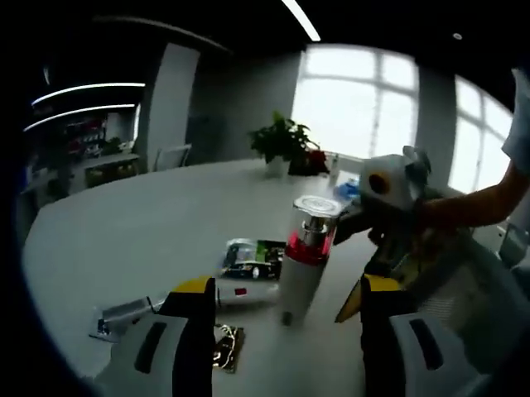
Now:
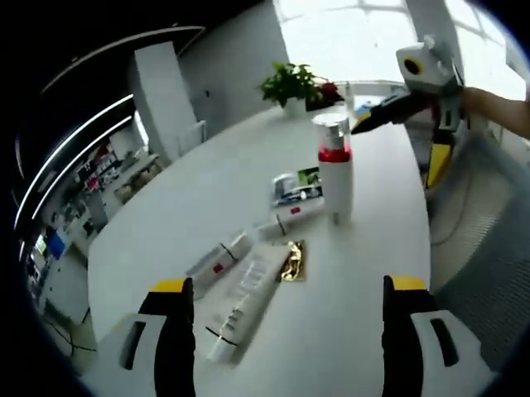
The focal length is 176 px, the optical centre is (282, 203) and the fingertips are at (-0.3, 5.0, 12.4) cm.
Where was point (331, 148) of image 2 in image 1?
[306, 243]
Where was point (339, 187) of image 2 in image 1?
[301, 290]
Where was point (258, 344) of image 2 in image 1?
out of view
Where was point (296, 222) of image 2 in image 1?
[237, 304]
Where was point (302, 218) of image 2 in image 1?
[246, 303]
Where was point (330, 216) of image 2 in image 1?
[279, 311]
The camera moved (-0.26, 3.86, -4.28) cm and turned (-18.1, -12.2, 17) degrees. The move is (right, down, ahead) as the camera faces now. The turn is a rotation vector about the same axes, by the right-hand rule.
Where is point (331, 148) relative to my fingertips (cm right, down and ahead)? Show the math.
Match in image 1: (306, 243)
Lens distortion: too large to triangulate
Depth by eye ≈ 17.5 cm
Right of the camera ≈ 5.2 cm
Down from the camera ≈ -5.9 cm
Offset = (right, down, depth) − fingertips = (5.2, -5.9, 17.5) − (-0.3, 5.0, 12.4) = (5.5, -10.9, 5.1) cm
Between the fingers? no
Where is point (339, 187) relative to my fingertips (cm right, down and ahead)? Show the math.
Match in image 1: (301, 290)
Lens distortion: too large to triangulate
Depth by eye ≈ 19.6 cm
Right of the camera ≈ 6.6 cm
Down from the camera ≈ -1.9 cm
Offset = (right, down, depth) − fingertips = (6.6, -1.9, 19.6) − (-0.3, 5.0, 12.4) = (6.9, -6.9, 7.2) cm
Between the fingers? no
